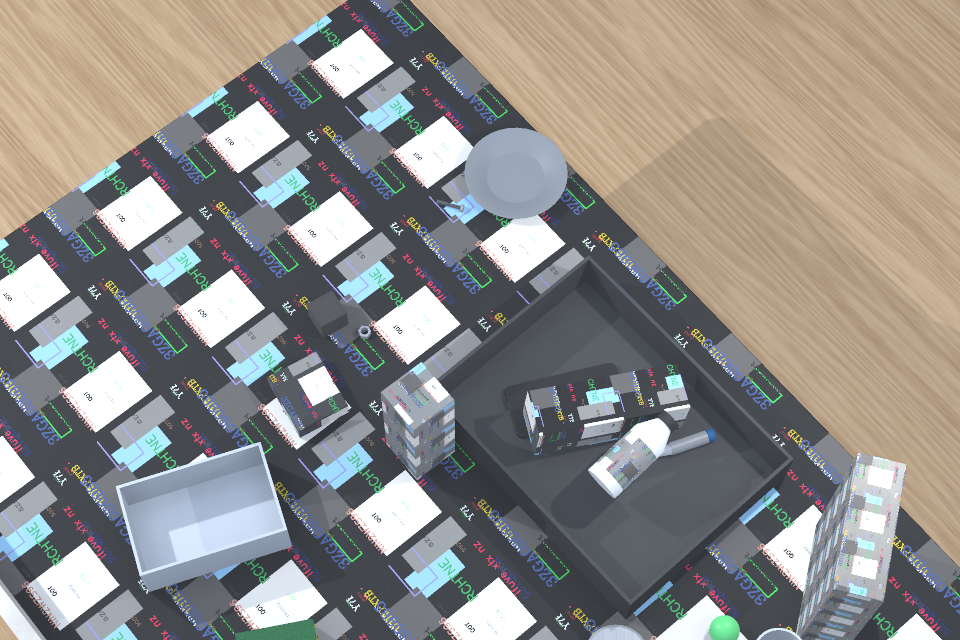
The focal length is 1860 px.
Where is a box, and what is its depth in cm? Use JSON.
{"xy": [308, 394], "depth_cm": 255.7}
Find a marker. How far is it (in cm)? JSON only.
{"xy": [689, 442], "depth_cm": 254.2}
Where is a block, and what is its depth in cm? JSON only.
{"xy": [327, 314], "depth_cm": 259.1}
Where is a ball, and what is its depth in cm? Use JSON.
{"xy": [724, 628], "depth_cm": 241.9}
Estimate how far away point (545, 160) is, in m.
2.728
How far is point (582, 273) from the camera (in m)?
2.618
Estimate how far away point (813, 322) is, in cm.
332.8
